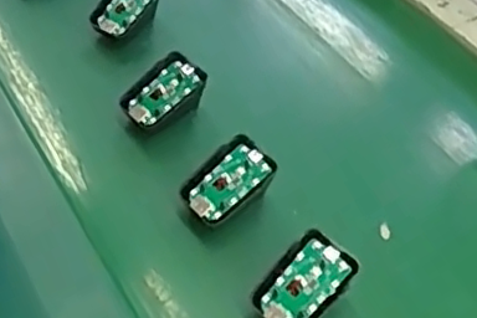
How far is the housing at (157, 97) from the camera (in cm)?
60.2
